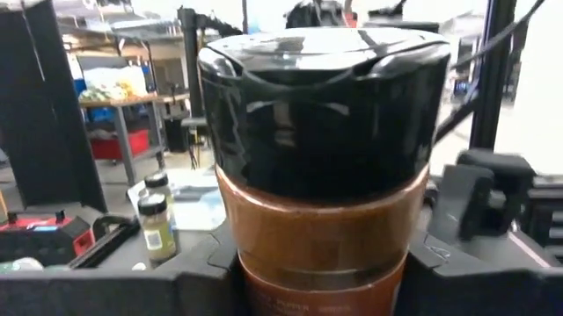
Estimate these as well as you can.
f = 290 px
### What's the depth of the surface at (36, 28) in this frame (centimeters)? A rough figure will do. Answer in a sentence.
The depth of the surface at (36, 28) is 218 cm.

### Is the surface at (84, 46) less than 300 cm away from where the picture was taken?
nope

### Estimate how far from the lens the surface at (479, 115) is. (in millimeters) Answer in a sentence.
Measured from the camera, the surface at (479, 115) is 566 mm away.

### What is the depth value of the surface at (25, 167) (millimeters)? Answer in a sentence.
From the viewpoint of this photo, the surface at (25, 167) is 2609 mm away.

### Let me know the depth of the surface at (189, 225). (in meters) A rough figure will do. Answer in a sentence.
Measured from the camera, the surface at (189, 225) is 0.58 m away.

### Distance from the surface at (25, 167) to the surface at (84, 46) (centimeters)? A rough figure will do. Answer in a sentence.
Measured in 3D, the distance from the surface at (84, 46) to the surface at (25, 167) is 293 cm.

